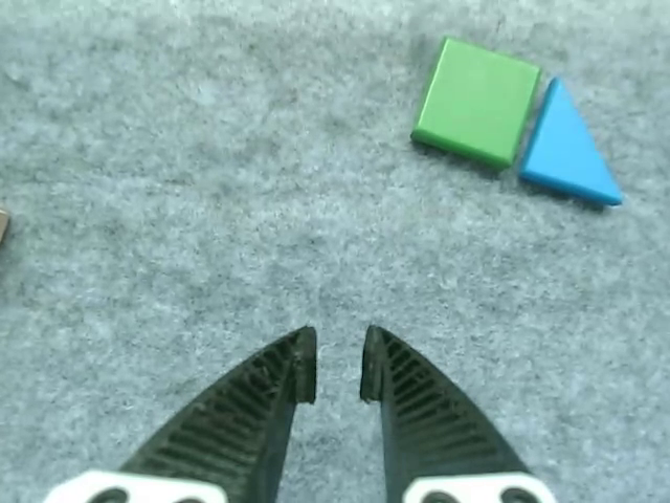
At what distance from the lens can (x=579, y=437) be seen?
0.158 m

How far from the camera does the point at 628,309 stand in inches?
6.36

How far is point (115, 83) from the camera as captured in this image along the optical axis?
0.172 m

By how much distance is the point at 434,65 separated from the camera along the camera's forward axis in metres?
0.165

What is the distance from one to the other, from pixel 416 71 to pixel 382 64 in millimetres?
12

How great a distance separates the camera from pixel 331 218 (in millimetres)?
167

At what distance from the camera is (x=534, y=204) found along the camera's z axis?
0.544 ft

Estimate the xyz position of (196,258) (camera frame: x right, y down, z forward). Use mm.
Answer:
(-53, 2, 166)

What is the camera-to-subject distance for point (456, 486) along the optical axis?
7.2cm

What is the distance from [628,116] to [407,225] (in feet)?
0.286

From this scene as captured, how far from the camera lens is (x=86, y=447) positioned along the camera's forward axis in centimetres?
16.2

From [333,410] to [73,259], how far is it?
0.105 metres

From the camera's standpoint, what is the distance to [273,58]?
172mm

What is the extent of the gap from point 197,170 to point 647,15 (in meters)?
0.172

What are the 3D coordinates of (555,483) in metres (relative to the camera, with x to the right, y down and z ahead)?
(0.069, 0.077, 0.157)

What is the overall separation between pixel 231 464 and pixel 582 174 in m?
0.143

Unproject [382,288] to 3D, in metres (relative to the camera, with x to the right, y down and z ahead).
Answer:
(0.012, 0.013, 0.164)

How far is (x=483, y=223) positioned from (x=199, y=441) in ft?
0.383
